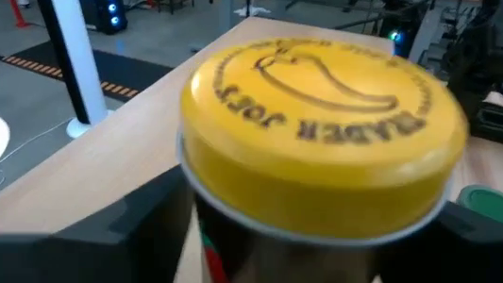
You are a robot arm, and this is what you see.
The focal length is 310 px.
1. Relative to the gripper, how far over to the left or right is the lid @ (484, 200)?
About 16.5 cm to the right.
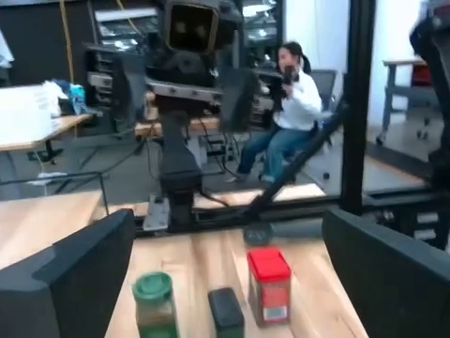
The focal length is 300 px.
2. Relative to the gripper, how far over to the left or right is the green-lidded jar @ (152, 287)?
About 7.0 cm to the left.
